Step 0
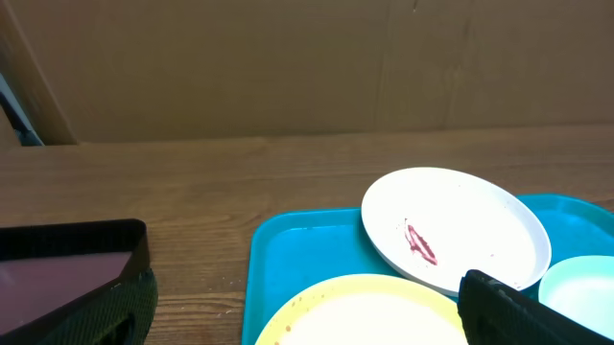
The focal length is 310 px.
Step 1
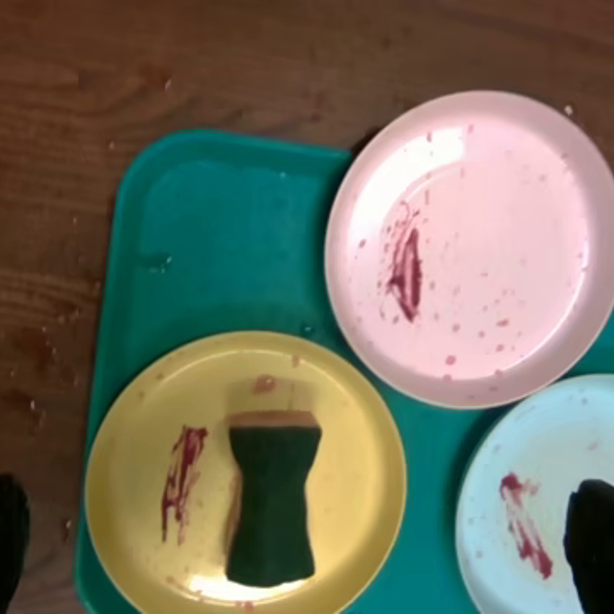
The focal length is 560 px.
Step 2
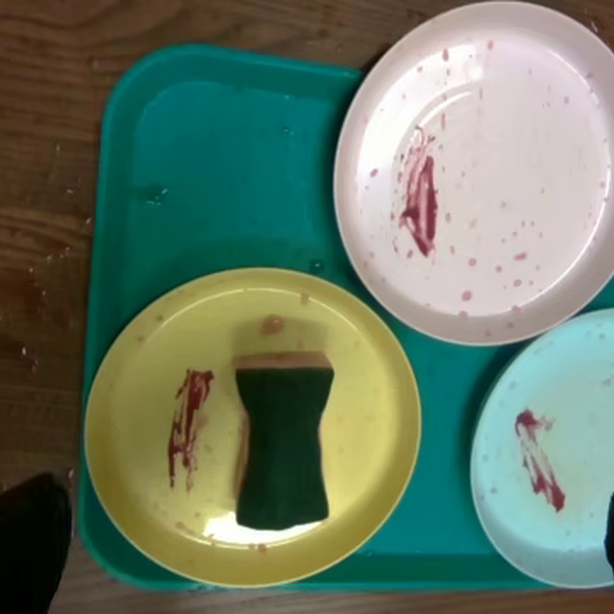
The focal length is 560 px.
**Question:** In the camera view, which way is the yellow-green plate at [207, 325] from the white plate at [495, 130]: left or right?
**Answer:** Left

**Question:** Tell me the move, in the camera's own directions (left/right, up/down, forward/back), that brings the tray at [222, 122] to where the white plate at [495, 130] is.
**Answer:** Right by 15.3 cm / down by 0.0 cm / forward by 1.4 cm

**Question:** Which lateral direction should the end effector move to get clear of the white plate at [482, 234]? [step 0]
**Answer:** Left

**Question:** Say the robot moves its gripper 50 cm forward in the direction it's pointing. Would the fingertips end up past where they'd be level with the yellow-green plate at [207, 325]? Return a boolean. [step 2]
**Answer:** True

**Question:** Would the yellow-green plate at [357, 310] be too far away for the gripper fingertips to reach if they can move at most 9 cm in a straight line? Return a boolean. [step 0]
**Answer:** True

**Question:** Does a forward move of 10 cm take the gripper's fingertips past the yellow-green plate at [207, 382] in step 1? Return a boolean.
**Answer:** False

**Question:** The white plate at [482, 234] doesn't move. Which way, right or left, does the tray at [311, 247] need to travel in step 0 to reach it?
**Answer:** Right

